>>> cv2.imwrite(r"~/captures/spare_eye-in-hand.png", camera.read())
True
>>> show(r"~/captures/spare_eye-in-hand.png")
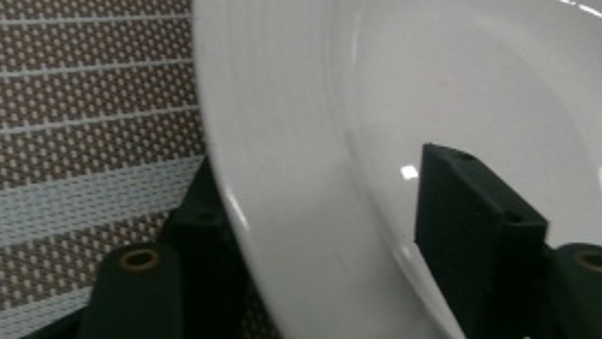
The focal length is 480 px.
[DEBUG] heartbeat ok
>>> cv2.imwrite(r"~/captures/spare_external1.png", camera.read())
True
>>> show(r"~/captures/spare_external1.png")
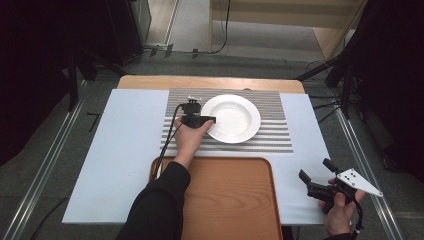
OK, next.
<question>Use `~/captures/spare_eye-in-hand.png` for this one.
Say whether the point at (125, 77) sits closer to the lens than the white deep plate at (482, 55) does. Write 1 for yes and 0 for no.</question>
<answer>1</answer>
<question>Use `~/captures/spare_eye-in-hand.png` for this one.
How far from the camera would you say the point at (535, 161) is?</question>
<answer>About 14.8 cm</answer>
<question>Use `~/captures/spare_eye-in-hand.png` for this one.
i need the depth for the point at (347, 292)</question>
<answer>About 6.9 cm</answer>
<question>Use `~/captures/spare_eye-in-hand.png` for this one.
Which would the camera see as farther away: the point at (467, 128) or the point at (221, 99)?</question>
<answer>The point at (467, 128)</answer>
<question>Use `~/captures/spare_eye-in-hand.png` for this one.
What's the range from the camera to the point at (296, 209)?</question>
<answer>About 7.0 cm</answer>
